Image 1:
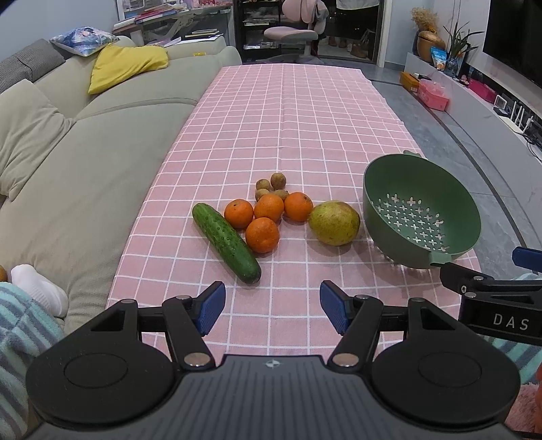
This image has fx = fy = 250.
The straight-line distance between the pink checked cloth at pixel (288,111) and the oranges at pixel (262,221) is 42.0 centimeters.
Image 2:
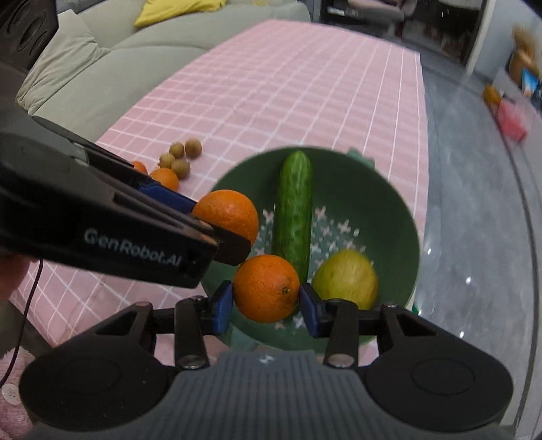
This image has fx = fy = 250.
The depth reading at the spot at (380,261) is 24.1 centimeters.
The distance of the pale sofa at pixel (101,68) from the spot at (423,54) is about 267.8 centimeters.
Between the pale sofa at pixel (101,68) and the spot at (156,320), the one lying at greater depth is the pale sofa at pixel (101,68).
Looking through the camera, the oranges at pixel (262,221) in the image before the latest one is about 33.5 centimeters away.
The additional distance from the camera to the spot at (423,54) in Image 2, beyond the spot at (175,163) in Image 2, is 139.6 centimeters.
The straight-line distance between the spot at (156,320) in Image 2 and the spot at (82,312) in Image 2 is 25.9 centimeters.
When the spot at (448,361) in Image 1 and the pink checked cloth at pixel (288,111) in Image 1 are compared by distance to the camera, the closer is the spot at (448,361) in Image 1.
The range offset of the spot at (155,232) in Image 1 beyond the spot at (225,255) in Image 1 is 6.0 centimeters.
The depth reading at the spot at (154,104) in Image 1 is 74.8 centimeters.
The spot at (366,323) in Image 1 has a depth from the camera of 7.7 centimeters.
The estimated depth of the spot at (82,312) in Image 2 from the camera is 24.5 centimeters.
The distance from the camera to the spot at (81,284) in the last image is 26.3 centimeters.
